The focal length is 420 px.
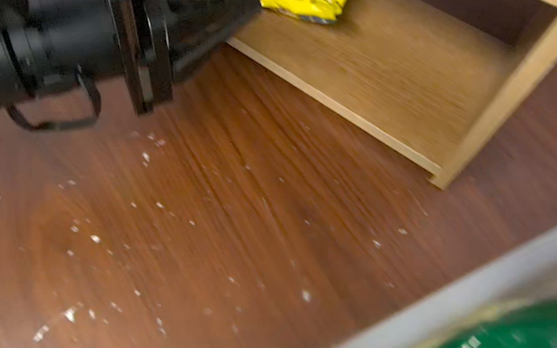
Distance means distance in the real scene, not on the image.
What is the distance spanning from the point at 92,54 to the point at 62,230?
147 millimetres

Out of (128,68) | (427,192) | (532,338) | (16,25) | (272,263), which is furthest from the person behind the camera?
(427,192)

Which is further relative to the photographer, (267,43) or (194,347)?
(267,43)

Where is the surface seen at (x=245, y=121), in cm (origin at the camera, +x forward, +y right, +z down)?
(37.9, -3.2, -4.5)

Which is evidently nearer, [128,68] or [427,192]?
[128,68]

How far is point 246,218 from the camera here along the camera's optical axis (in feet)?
1.09

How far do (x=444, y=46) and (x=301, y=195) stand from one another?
207 mm

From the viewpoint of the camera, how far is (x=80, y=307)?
283 millimetres

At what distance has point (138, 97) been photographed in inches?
10.58

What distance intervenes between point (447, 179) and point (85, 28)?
11.43 inches

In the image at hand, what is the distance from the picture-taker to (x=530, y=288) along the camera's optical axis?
0.24 m

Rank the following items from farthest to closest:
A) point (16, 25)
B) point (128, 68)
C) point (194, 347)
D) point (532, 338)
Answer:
1. point (194, 347)
2. point (128, 68)
3. point (16, 25)
4. point (532, 338)

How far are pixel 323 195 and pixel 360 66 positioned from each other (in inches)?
5.06

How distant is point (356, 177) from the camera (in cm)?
36.5

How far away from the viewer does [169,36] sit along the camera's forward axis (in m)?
0.24

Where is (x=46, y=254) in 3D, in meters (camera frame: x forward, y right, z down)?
(0.297, -0.180, 0.058)

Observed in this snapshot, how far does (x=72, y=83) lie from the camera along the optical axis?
0.770 feet

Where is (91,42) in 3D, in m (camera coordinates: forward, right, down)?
(0.226, -0.108, -0.071)

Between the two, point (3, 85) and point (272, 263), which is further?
point (272, 263)

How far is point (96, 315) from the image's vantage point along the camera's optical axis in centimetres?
28.2

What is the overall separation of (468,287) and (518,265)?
1.25 inches

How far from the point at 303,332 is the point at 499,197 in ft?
0.65

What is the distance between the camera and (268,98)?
39.4 centimetres
